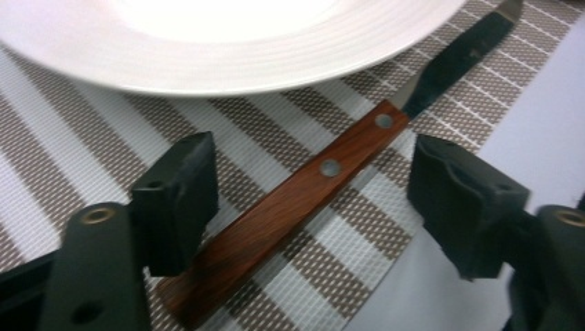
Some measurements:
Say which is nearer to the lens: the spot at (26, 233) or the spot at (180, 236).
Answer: the spot at (180, 236)
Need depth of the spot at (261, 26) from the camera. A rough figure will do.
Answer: Depth: 13 cm.
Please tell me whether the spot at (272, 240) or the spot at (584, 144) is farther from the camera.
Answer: The spot at (584, 144), I'd say.
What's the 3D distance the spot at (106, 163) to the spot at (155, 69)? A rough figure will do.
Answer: They're about 5 cm apart.
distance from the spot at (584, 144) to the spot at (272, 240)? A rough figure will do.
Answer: Looks like 12 cm.
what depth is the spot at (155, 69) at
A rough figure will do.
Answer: Depth: 9 cm.
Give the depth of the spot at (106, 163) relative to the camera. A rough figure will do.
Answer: About 11 cm from the camera.
